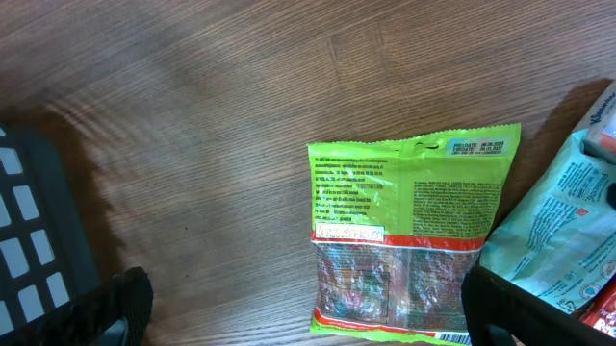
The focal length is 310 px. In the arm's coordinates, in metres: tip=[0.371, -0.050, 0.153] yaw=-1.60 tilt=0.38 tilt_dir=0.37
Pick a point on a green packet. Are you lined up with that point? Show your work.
Green packet: at (407, 191)
Where the gripper would land: (336, 201)
Error right in the image ~ 0.050 m
Error up in the image ~ 0.009 m
Image right, in the arm's axes = (cos(yaw), sin(yaw)) = (cos(-1.60), sin(-1.60)) = (-0.029, -1.000)
Image up, in the arm's axes = (-sin(yaw), cos(yaw)) = (1.000, -0.029)
Move = error right * image right + error up * image up = 0.050 * (-0.029, -1.000) + 0.009 * (1.000, -0.029) = (0.008, -0.050) m
New position = tip + move = (0.371, -0.050) + (0.008, -0.050) = (0.379, -0.100) m
Distance to move = sqrt(0.008**2 + (-0.050)**2) = 0.051 m
Lined up (within 0.02 m)? 0.051 >= 0.02, so no
